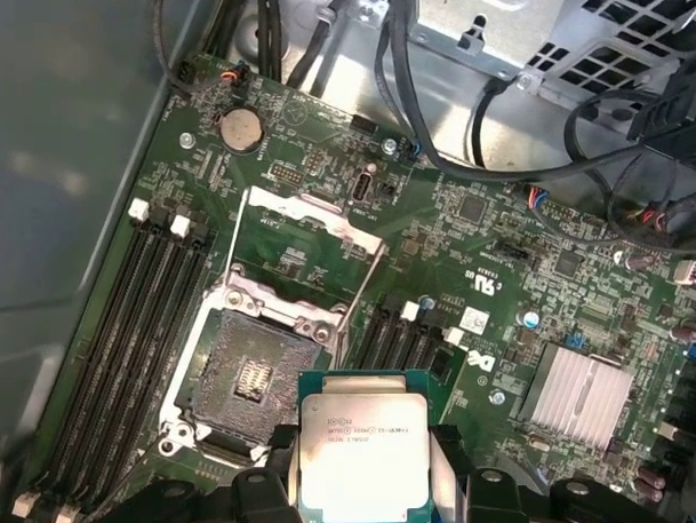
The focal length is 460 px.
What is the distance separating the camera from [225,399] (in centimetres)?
22.3

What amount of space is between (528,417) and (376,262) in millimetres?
110

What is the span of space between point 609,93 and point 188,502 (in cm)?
25.6

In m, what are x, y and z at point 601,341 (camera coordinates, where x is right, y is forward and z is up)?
(0.135, 0.241, -0.043)

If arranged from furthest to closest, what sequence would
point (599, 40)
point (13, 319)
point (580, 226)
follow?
point (580, 226) → point (599, 40) → point (13, 319)

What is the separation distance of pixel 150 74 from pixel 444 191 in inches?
5.91

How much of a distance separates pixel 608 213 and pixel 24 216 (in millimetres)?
258

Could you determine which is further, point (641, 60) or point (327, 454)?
point (641, 60)

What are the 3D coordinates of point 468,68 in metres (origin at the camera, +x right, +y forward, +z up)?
(0.066, 0.249, 0.106)

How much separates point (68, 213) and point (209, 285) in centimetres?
7.0

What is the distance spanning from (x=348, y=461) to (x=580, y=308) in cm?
15.7

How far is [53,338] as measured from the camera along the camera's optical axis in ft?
0.678

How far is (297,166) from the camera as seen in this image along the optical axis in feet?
0.750

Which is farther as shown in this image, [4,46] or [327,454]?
[327,454]

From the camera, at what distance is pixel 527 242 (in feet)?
0.780

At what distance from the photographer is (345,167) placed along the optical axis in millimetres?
230

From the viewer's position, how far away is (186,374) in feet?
0.735

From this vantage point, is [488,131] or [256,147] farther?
[488,131]

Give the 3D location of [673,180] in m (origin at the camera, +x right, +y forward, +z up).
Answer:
(0.164, 0.229, 0.041)

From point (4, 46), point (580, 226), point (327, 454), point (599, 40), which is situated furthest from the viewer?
point (580, 226)

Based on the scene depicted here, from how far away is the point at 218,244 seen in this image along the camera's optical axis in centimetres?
22.6

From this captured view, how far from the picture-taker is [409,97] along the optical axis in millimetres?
182

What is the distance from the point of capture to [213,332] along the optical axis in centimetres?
22.4
